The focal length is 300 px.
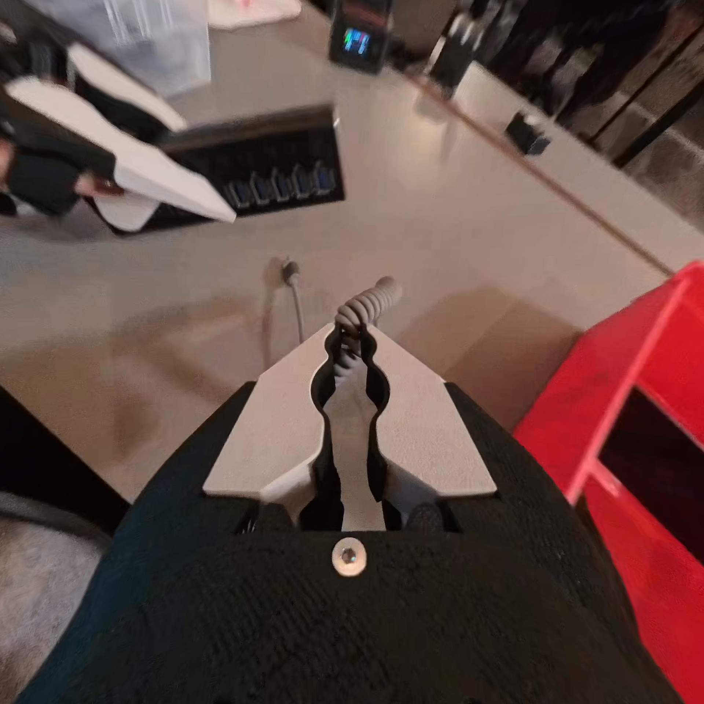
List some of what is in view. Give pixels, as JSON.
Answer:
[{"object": "grey coiled cable", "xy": [367, 301]}]

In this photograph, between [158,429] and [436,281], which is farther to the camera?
[436,281]

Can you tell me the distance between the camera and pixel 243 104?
1.094 ft

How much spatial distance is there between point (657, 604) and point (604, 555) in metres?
0.056

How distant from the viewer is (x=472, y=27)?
430mm

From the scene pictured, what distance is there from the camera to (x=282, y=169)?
0.181 metres

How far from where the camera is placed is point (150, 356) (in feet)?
0.696

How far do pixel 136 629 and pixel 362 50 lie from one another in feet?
1.854

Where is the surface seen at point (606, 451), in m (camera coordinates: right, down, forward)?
(0.217, 0.085, 0.252)

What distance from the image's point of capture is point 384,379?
0.317 ft

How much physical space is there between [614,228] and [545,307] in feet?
0.754

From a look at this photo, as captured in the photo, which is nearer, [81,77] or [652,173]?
[81,77]

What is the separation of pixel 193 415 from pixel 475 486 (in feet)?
0.643

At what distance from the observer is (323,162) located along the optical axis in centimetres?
17.9

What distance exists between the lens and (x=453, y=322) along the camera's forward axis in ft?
0.956

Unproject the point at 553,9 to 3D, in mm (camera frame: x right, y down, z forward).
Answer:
(868, -1478, 1274)

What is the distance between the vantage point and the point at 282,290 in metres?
0.258

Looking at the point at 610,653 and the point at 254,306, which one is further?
the point at 254,306
